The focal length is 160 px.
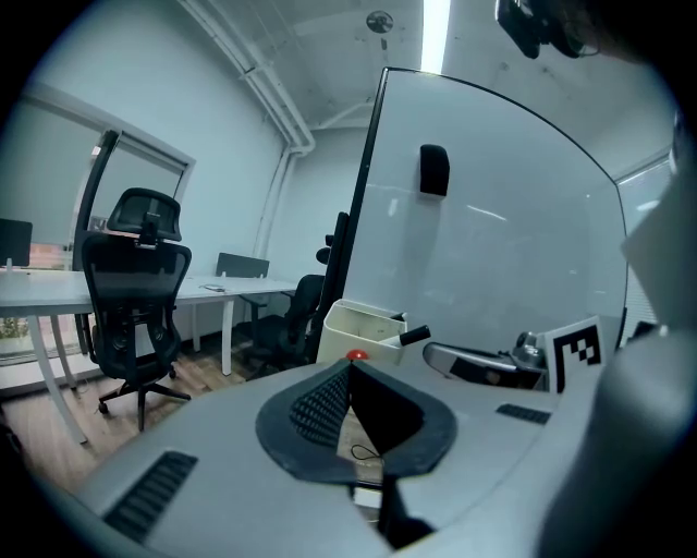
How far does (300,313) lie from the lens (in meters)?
1.20

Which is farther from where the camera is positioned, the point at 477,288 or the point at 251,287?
the point at 251,287

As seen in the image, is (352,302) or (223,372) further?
(223,372)

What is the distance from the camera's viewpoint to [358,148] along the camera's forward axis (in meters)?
1.93

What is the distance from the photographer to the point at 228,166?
1312mm

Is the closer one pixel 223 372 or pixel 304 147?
pixel 223 372

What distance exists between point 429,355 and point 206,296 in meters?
1.20

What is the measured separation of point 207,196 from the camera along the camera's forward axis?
1222 mm

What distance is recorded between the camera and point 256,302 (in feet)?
3.55

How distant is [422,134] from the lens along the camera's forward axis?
0.28m

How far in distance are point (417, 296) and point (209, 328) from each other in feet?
6.88

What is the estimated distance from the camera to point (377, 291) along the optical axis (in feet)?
1.00

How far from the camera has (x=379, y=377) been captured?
8.3 centimetres

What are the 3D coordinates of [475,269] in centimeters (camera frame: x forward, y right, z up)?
(27.1, 24.9, 1.8)

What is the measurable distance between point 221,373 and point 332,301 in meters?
1.53

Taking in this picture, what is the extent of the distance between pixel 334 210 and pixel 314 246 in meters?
0.54

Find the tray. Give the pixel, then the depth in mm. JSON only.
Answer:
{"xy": [355, 325], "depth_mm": 261}

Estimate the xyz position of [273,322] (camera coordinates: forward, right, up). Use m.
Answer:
(1.422, -0.676, -0.398)
